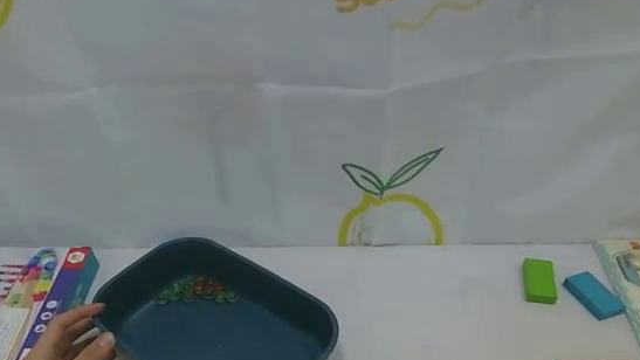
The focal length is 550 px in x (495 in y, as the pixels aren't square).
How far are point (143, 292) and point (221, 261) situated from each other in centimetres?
10.1

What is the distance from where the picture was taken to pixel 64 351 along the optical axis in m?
0.518

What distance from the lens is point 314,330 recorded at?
572mm

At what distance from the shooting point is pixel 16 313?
558 mm

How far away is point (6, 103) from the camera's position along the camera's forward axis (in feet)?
1.844

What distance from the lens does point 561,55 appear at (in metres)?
0.563

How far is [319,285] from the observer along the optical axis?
0.631m

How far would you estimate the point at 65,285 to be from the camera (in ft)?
1.952

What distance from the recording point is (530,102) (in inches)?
23.43

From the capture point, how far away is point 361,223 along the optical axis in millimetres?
663

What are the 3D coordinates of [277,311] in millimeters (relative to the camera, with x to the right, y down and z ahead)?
(-48, 164, 595)

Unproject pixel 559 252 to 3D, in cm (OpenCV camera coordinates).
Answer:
(28.6, 10.0, 67.7)

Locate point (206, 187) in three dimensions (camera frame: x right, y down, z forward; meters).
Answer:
(-0.136, 0.011, 0.644)
